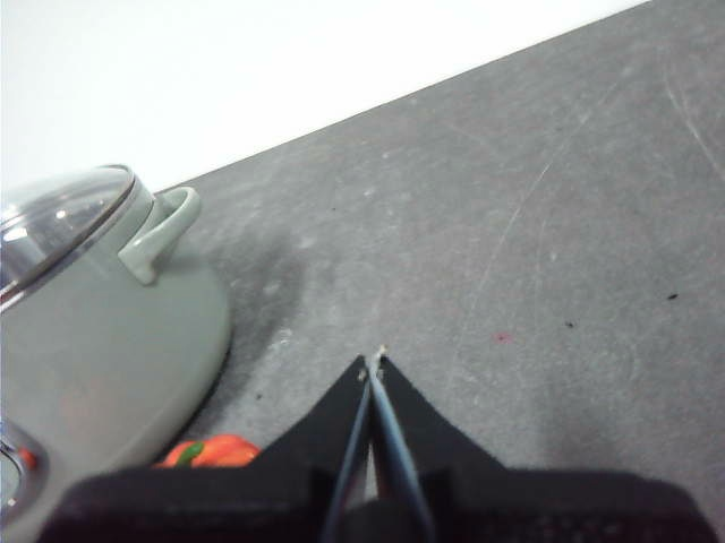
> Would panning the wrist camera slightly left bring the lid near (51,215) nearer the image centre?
yes
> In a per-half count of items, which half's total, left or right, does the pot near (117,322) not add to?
right
